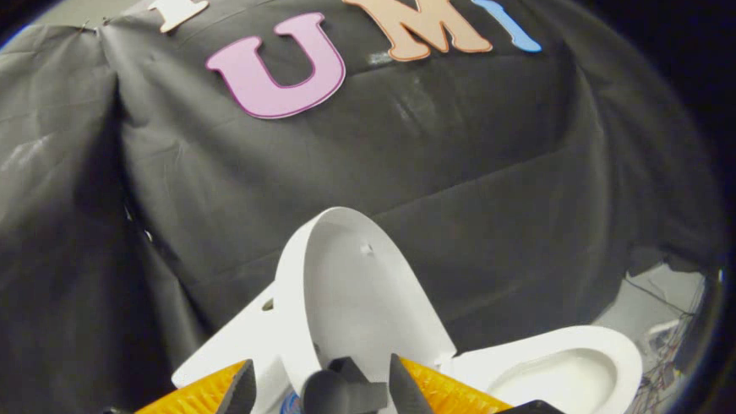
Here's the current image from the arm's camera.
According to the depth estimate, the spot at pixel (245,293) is 578 millimetres from the camera.
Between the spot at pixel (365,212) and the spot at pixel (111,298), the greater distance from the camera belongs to the spot at pixel (365,212).
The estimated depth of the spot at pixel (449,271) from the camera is 660 millimetres.
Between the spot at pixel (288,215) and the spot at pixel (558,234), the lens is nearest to the spot at pixel (288,215).
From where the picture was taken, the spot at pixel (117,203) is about 437 millimetres away.
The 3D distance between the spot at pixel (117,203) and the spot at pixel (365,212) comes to 578 millimetres.
